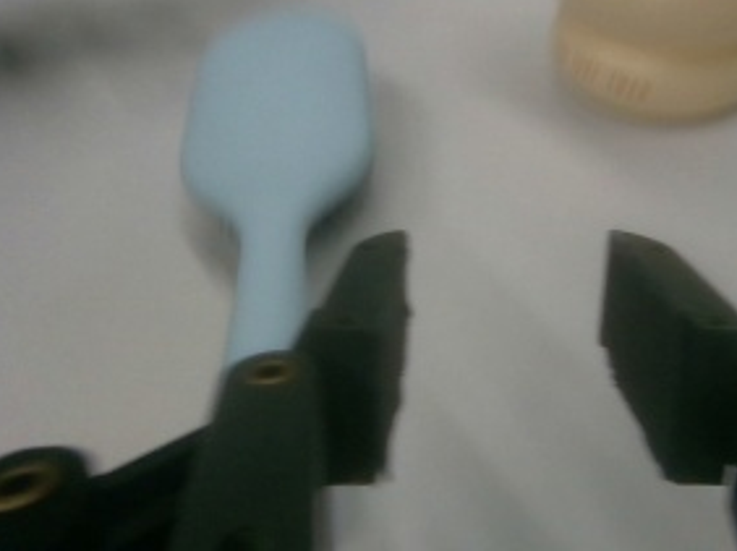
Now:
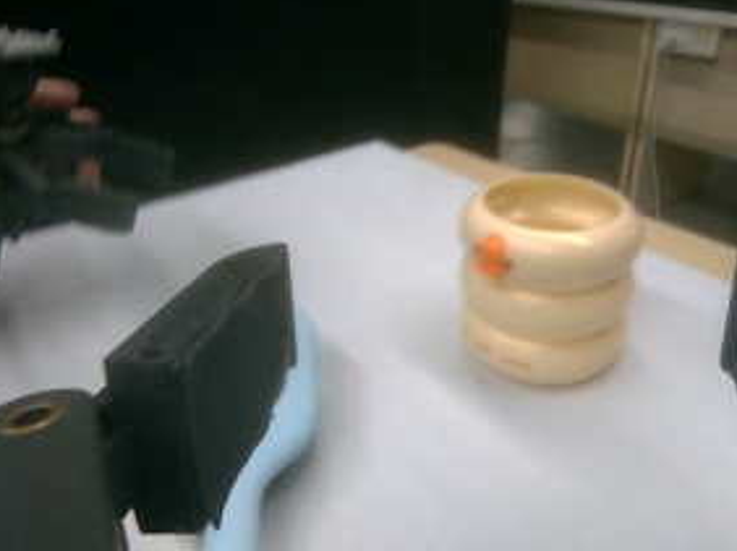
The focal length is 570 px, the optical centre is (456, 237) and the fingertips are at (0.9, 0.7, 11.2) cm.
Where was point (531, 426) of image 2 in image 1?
[642, 171]
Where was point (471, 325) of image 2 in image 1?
[569, 40]
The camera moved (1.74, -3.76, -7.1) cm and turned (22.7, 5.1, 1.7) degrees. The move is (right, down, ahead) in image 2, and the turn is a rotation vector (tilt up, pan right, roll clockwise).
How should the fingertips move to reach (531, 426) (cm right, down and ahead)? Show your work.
Same point in image 1: (642, 171)
Lens distortion: small
With the camera's turn undone = (642, 171) rotated by (-22.7, -5.1, -1.7) degrees = (593, 395)
Parallax in x = 593 - 531 = 62 px
Pixels from centre = 593 - 456 = 137 px
Depth = (focal length · move right - pixels from centre · move ahead) / parallax = (570 · 1.74 - 137 · (-7.1)) / 62 = (991.8 - (-972.7)) / 62 = 1964.5 / 62 = 31.7 cm
Right of the camera = (x - centre x) · depth / focal length = (531 - 456) · 31.7 / 570 = 4.2 cm
Down from the camera = (y - centre y) · depth / focal length = (426 - 237) · 31.7 / 570 = 10.5 cm
From the fingertips = (right, down, depth) - fingertips = (4.2, 10.5, 31.7) - (0.9, 0.7, 11.2) = (3.3, 9.8, 20.5) cm
Between the fingers? no
